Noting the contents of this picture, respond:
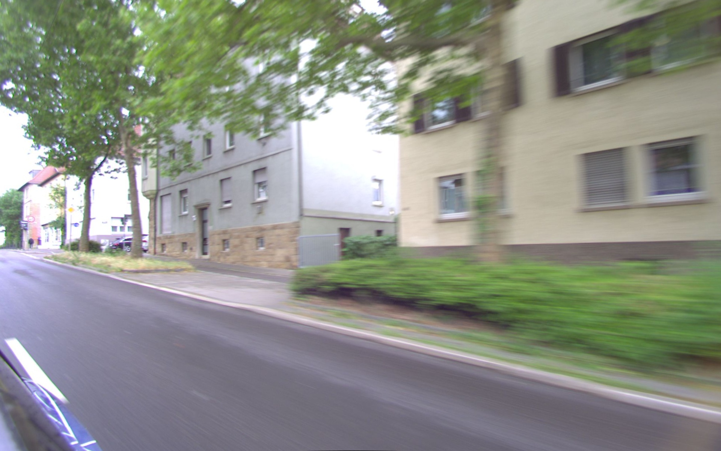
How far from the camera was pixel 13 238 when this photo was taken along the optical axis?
76.7 metres

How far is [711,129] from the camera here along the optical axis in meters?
7.98

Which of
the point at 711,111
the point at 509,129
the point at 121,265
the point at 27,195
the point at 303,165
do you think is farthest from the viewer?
the point at 27,195

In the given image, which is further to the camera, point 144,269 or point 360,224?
point 360,224

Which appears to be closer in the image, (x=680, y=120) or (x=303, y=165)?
(x=680, y=120)

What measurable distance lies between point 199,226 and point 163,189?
5797 mm

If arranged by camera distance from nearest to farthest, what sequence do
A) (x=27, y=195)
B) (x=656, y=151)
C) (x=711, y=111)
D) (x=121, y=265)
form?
(x=711, y=111), (x=656, y=151), (x=121, y=265), (x=27, y=195)

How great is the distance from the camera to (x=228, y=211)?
20759 millimetres

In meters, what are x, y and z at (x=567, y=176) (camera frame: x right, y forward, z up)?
(5.54, 9.79, 1.21)

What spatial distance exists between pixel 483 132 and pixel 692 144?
6.22m

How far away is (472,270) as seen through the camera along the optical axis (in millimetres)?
5465

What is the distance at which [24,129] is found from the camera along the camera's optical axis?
19399 millimetres

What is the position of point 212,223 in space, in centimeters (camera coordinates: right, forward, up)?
(-833, 2193, 5)

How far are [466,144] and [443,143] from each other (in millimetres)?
817

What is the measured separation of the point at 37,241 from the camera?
62.8 meters

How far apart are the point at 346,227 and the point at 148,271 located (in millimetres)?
9200

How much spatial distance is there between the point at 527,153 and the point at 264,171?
12.6 m

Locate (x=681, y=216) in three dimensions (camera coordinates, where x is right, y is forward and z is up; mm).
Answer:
(7208, 8285, 160)

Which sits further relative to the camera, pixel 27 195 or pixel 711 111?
pixel 27 195

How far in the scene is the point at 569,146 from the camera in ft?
32.1

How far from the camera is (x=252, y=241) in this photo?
62.7 feet

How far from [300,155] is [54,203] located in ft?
151

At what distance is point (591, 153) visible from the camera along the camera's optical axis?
31.1 feet
